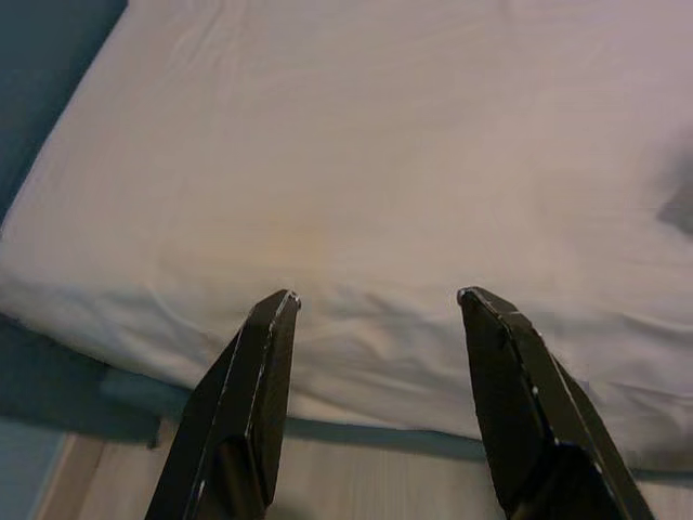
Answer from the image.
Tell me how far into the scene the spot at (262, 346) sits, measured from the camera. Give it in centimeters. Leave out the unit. 8.1
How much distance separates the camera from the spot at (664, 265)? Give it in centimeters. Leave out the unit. 22.2
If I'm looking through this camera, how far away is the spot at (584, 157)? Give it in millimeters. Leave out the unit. 263
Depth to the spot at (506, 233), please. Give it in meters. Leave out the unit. 0.250
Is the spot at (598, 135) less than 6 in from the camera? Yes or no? no
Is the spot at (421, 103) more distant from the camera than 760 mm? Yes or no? no
